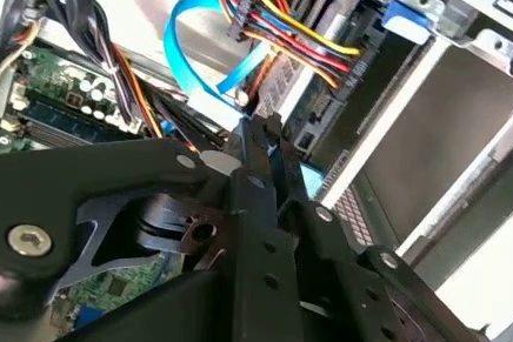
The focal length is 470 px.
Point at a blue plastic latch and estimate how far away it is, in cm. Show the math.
Position in the image: (401, 20)
Edge pixels: (386, 12), (429, 33)
Apparent size = sqrt((429 - 386)**2 + (33 - 12)**2) = 48 px
Real size ~ 1.7 cm
Distance = focal length * real size / apparent size = 470 * 1.7 / 48 = 16.6 cm
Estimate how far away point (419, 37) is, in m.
0.170
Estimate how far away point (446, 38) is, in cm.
17.7
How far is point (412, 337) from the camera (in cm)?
10.4
